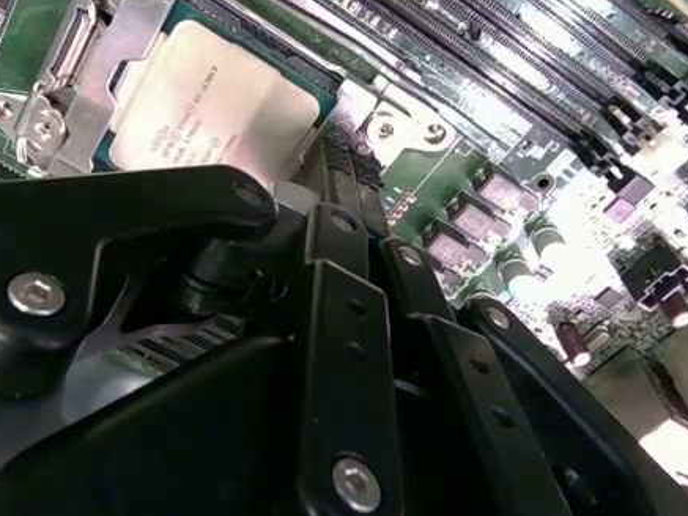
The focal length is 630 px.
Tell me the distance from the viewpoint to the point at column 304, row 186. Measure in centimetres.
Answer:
About 15 centimetres from the camera.
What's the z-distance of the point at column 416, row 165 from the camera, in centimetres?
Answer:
16 centimetres, roughly.
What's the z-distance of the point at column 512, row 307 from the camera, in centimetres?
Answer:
It's 19 centimetres away.
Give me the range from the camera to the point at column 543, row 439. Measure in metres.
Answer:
I'd say 0.11 metres.
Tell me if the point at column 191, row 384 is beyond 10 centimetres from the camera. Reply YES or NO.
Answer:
NO.
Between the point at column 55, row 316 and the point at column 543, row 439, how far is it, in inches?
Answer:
I get 3 inches.
